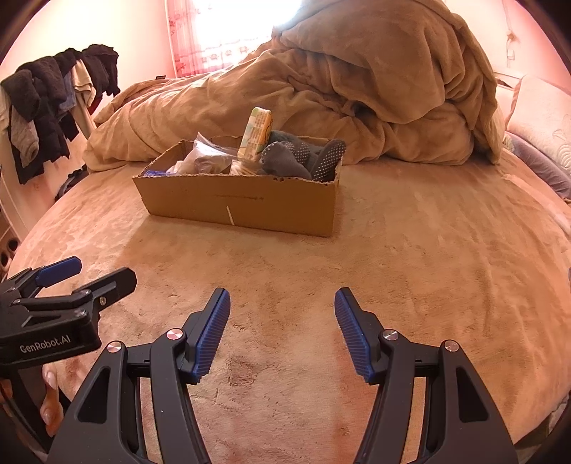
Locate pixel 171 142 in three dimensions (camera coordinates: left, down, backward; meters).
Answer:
(0.237, -0.198, -0.402)

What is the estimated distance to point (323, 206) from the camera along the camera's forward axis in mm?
201

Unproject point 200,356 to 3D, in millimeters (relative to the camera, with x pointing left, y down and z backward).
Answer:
(30, 45, -68)

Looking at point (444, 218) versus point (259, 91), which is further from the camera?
point (259, 91)

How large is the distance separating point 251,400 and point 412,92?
1.377ft

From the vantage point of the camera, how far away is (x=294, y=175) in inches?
7.38

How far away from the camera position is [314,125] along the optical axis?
34.5 centimetres

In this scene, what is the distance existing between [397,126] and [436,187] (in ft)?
0.438

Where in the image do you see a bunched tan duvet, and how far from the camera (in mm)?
(357,89), 298 mm

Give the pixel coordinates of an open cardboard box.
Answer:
(242, 203)

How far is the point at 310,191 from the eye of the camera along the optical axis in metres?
0.192

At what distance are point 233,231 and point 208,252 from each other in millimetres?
39

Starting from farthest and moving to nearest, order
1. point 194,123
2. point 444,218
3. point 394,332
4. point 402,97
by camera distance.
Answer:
point 194,123, point 402,97, point 444,218, point 394,332

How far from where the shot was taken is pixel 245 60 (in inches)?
20.09

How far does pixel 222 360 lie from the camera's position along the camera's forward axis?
0.460 feet

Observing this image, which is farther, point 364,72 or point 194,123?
point 194,123

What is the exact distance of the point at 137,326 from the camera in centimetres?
15.5

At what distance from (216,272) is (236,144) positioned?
0.198 m

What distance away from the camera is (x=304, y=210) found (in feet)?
0.684

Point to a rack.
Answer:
[53,100]
